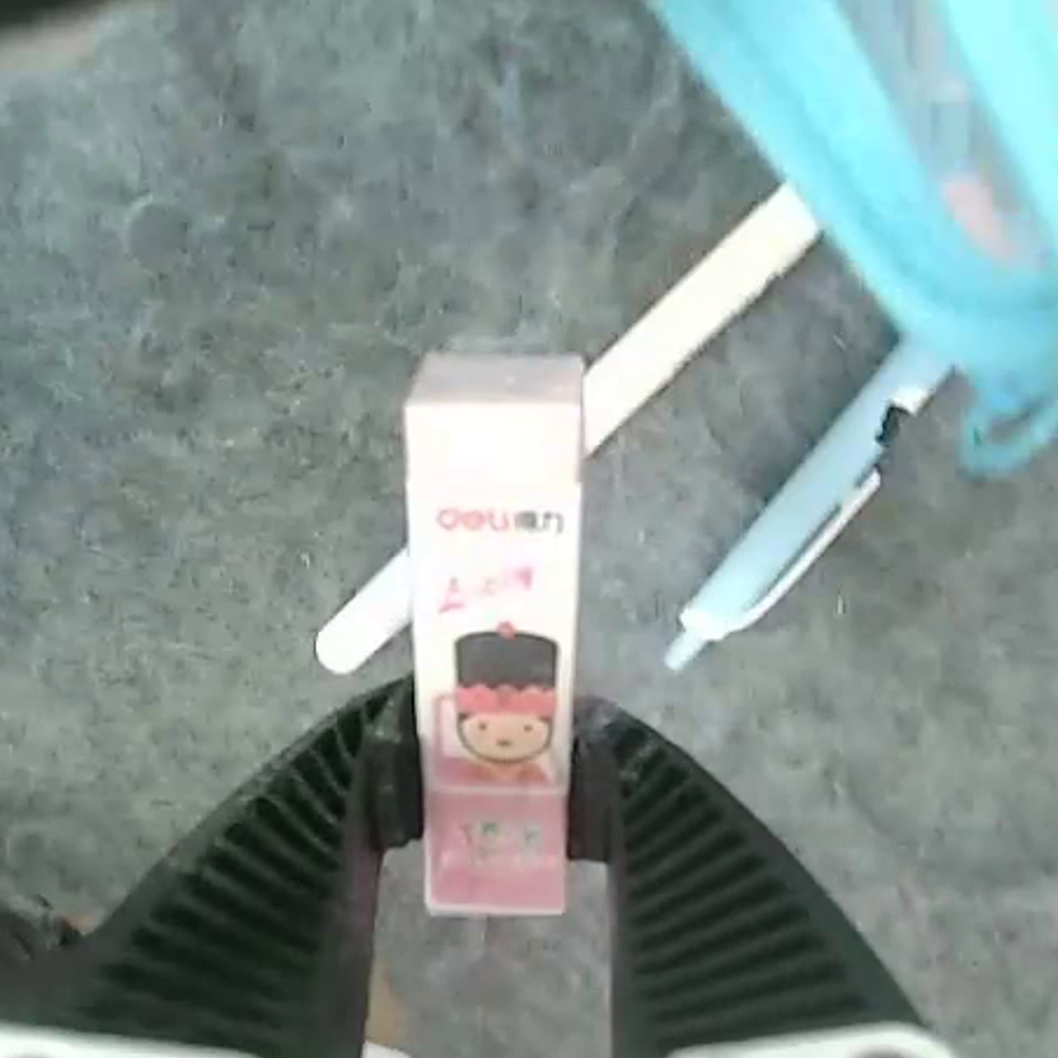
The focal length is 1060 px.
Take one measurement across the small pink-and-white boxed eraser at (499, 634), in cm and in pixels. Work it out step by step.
Real size ≈ 1.7 cm
Edge pixels: (413, 634), (574, 634)
Size in the image = 574 - 413 = 161 px
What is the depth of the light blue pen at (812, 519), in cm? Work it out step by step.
Real size ≈ 1.6 cm
Edge pixels: (780, 493), (835, 537)
Size in the image = √((835 - 780)² + (537 - 493)²) = 70 px
Distance from the camera = focal length · real size / size in the image = 1060 · 1.6 / 70 = 24.2 cm
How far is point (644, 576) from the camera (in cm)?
23.7
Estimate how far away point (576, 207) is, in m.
0.211
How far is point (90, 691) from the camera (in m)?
0.241
